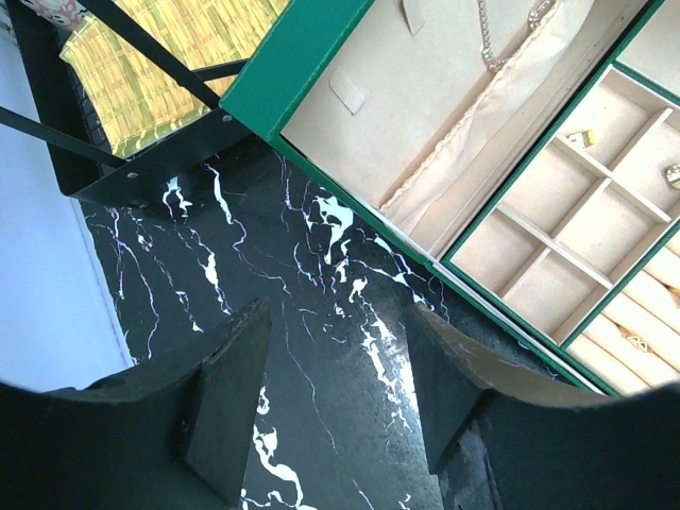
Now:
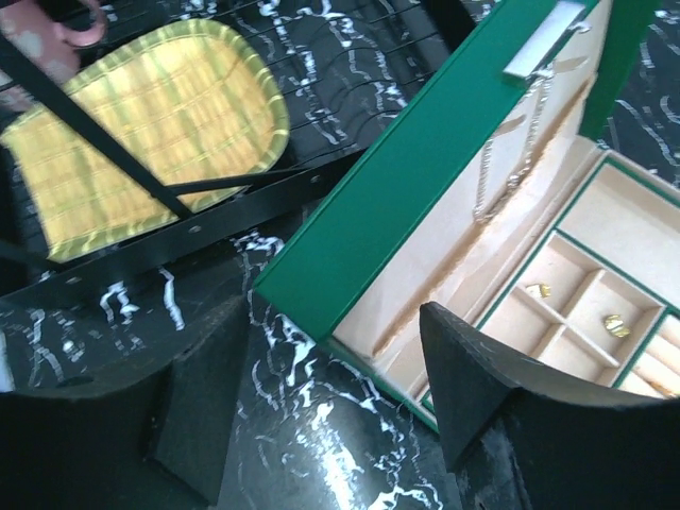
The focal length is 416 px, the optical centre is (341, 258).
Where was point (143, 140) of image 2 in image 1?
[180, 42]
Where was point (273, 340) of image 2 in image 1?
[311, 223]
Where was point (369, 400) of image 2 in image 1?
[401, 274]
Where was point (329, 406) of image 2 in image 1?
[364, 281]
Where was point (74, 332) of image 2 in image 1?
[143, 227]
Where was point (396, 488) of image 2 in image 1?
hidden
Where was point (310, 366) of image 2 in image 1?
[345, 245]
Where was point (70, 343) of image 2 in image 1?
[142, 237]
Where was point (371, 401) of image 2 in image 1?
[403, 275]
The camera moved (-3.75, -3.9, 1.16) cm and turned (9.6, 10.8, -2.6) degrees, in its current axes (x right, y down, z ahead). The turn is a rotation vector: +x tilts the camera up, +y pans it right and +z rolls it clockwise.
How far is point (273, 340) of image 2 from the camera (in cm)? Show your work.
In image 1: (311, 223)
Lens distortion: small
Without the rotation = (311, 223) rotated by (-9.6, -10.8, 2.6) degrees = (230, 290)
Shift in y = 290 - 340 = -50 px
Pixels from centre = 290 - 258 = 32 px
Depth = (focal length * move down - pixels from centre * move ahead) / shift = (416 * (-3.9) - 32 * 1.16) / (-50) = (-1622.4 - 37.12) / (-50) = -1659.52 / (-50) = 33.2 cm
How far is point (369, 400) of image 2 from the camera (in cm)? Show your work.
In image 1: (401, 274)
Lens distortion: small
Without the rotation = (401, 274) rotated by (-9.6, -10.8, 2.6) degrees = (320, 346)
Shift in y = 346 - 400 = -54 px
Pixels from centre = 346 - 258 = 88 px
Depth = (focal length * move down - pixels from centre * move ahead) / shift = (416 * (-3.9) - 88 * 1.16) / (-54) = (-1622.4 - 102.08) / (-54) = -1724.48 / (-54) = 31.9 cm
